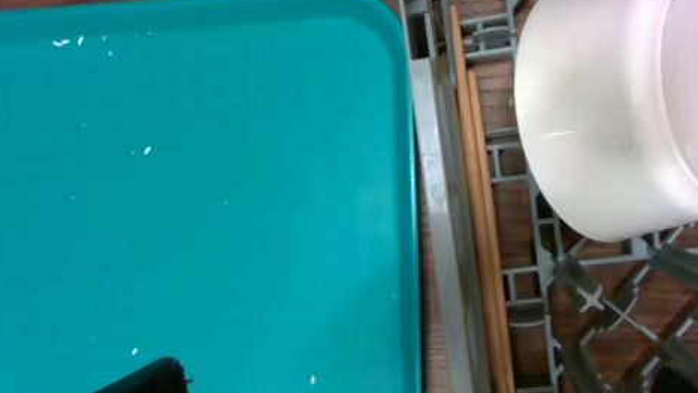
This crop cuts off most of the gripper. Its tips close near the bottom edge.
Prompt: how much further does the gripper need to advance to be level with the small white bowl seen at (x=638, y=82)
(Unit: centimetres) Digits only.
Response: 9.2

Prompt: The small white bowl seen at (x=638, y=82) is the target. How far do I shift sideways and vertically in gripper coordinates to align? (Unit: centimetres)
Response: 7.3 right, 4.2 up

